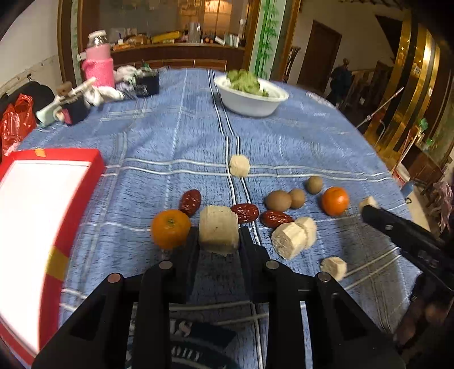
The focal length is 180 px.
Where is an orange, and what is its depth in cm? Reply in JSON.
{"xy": [170, 226], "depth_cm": 12.5}
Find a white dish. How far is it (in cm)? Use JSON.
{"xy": [241, 103], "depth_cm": 28.1}
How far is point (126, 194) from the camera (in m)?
0.162
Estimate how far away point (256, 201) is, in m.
0.184
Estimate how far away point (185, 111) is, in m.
0.287
